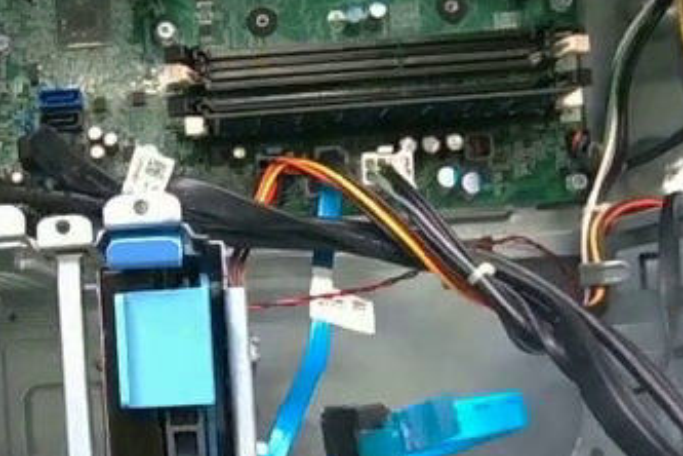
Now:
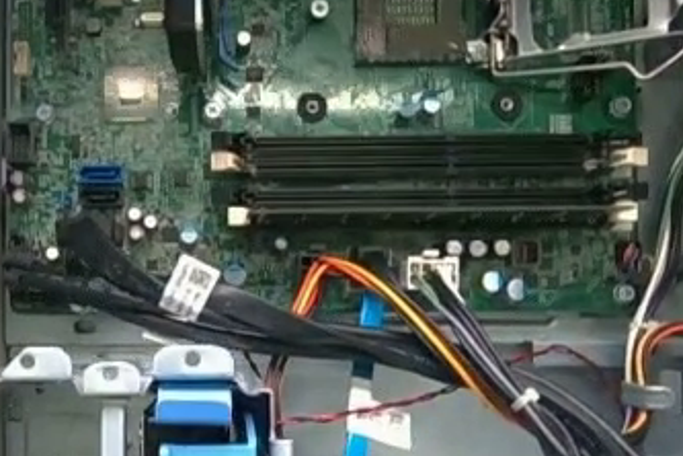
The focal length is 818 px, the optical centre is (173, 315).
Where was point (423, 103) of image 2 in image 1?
[370, 9]
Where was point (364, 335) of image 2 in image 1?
[322, 224]
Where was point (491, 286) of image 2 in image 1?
[446, 181]
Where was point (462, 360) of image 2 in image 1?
[419, 241]
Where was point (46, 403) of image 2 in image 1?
[20, 331]
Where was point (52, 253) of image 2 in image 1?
[16, 177]
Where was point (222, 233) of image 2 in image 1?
[182, 148]
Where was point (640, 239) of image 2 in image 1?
[589, 126]
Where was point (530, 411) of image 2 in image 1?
[486, 284]
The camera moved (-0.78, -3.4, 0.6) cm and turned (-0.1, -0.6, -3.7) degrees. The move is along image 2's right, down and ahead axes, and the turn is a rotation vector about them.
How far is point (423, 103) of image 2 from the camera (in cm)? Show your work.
Match in image 1: (370, 9)
Lens distortion: small
Without the rotation = (370, 9) rotated by (0.1, 0.6, 3.7) degrees = (399, 20)
Shift in y = 20 - 103 = -83 px
Pixels from centre = 20 - 315 = -295 px
Depth = (focal length * move down - pixels from centre * move ahead) / shift = (818 * (-3.4) - (-295) * 0.6) / (-83) = (-2781.2 - (-177)) / (-83) = -2604.2 / (-83) = 31.4 cm
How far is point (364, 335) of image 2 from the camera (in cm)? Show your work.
Match in image 1: (322, 224)
Lens distortion: small
Without the rotation = (322, 224) rotated by (0.1, 0.6, 3.7) degrees = (337, 232)
Shift in y = 232 - 335 = -103 px
Pixels from centre = 232 - 315 = -83 px
Depth = (focal length * move down - pixels from centre * move ahead) / shift = (818 * (-3.4) - (-83) * 0.6) / (-103) = (-2781.2 - (-49.8)) / (-103) = -2731.4 / (-103) = 26.5 cm
